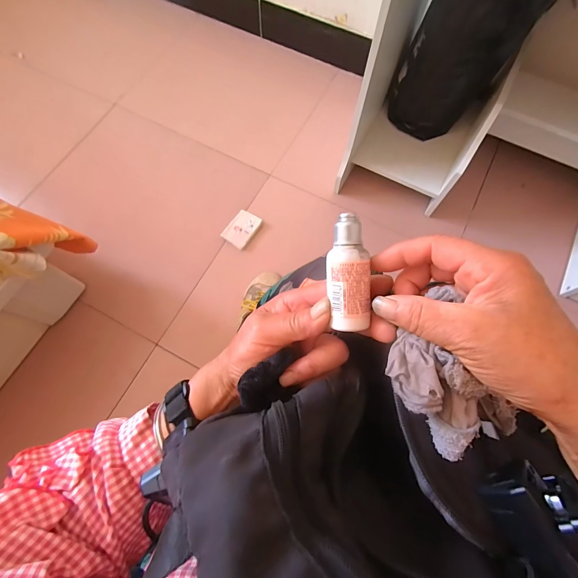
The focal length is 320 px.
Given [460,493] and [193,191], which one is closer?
[460,493]

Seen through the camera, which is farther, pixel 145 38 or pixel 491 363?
pixel 145 38

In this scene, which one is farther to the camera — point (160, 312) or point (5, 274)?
point (160, 312)

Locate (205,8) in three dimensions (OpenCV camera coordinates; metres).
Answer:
(-0.295, -0.992, 1.139)

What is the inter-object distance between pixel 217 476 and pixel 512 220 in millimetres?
1106

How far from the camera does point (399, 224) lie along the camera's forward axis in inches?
38.63

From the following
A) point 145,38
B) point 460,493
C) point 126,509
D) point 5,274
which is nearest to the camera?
point 460,493

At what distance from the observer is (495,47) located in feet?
2.208

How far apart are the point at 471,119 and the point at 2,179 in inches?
57.73

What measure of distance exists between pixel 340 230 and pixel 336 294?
0.044 m

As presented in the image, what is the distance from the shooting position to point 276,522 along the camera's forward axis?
0.142 m

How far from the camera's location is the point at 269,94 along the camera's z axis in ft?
3.889

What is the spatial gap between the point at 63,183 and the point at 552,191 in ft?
4.779

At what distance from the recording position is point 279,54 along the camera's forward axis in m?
1.151

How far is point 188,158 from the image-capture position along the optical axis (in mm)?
1064

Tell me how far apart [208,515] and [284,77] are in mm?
1345

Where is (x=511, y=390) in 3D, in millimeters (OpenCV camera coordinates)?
(115, 52, 166)

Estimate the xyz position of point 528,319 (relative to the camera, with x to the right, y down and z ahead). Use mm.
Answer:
(119, 15, 161)

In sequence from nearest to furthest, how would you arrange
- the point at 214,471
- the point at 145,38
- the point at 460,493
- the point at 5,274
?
1. the point at 214,471
2. the point at 460,493
3. the point at 5,274
4. the point at 145,38

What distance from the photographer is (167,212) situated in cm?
107.0

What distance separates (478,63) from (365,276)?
78.6cm

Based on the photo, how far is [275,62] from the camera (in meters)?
1.158

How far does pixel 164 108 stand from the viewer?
1109 mm
